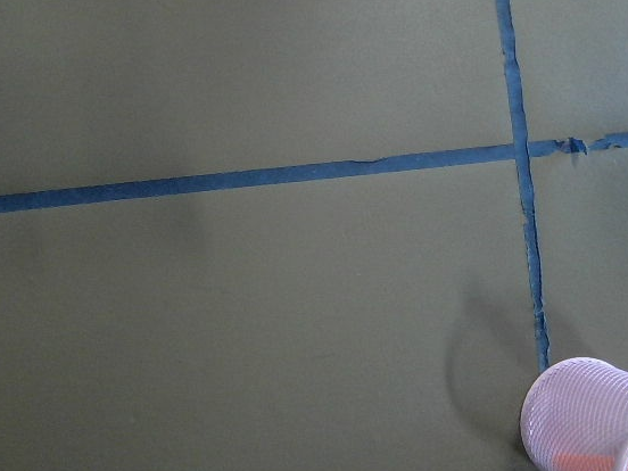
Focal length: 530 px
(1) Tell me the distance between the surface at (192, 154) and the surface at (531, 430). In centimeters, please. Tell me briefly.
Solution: From the surface at (192, 154) to the surface at (531, 430) it is 27.2 centimeters.
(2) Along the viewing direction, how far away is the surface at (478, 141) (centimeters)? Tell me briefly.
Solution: The camera is separated from the surface at (478, 141) by 34.0 centimeters.
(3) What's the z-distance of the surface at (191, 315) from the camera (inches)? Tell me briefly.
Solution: The camera is separated from the surface at (191, 315) by 12.6 inches.
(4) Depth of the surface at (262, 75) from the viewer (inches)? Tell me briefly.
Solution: The camera sees the surface at (262, 75) at a depth of 12.9 inches.
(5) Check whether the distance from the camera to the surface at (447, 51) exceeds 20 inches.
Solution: no
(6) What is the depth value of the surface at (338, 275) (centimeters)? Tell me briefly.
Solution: Measured from the camera, the surface at (338, 275) is 33.0 centimeters away.
